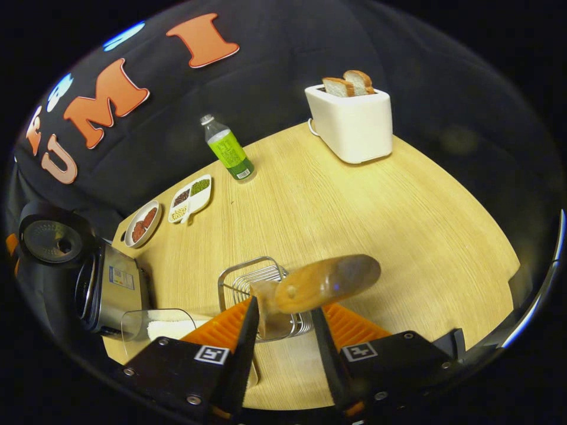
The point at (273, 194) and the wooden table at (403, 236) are 264 millimetres apart.
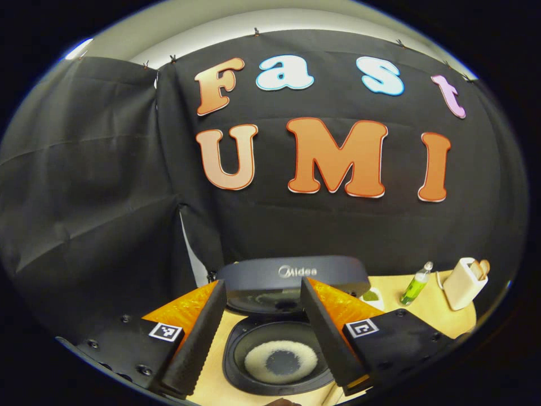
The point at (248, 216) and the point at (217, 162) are 329 millimetres apart.
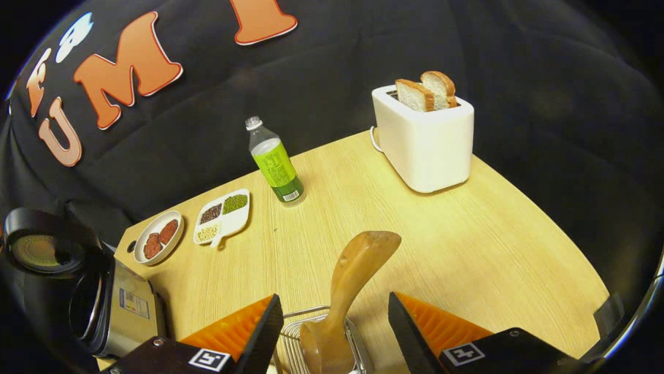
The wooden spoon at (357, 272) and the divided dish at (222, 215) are 454 millimetres apart.
